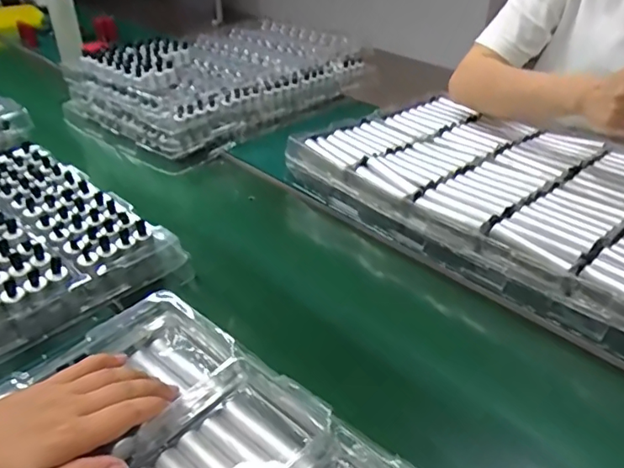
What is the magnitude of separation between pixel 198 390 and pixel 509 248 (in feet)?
1.10

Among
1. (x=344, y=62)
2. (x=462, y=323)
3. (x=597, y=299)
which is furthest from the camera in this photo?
(x=344, y=62)

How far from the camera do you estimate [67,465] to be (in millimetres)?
326

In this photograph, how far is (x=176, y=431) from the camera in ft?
1.28

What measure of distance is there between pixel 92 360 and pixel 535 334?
424mm

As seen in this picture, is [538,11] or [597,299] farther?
[538,11]

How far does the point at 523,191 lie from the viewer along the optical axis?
64.3 centimetres

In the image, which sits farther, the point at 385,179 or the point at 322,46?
the point at 322,46

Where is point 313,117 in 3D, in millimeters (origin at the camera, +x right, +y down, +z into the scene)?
(2, -214, 979)

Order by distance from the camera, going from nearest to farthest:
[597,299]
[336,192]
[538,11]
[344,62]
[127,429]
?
[127,429] → [597,299] → [336,192] → [538,11] → [344,62]

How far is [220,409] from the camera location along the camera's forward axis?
40.7 cm

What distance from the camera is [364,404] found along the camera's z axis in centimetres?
67.9

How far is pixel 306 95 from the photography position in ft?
3.10

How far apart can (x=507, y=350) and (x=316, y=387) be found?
24.5 centimetres

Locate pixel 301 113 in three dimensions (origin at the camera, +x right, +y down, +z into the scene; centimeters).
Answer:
(-1.9, -21.4, 95.4)

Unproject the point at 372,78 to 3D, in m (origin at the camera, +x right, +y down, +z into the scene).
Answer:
(0.117, -0.302, 1.039)

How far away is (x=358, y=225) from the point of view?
2.230ft

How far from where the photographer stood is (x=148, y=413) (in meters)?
0.37

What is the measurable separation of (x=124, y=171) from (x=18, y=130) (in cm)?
17.2

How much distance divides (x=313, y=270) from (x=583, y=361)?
0.35 metres

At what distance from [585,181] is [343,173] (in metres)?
0.30

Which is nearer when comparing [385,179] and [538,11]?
[385,179]

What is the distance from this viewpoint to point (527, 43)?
78.6cm
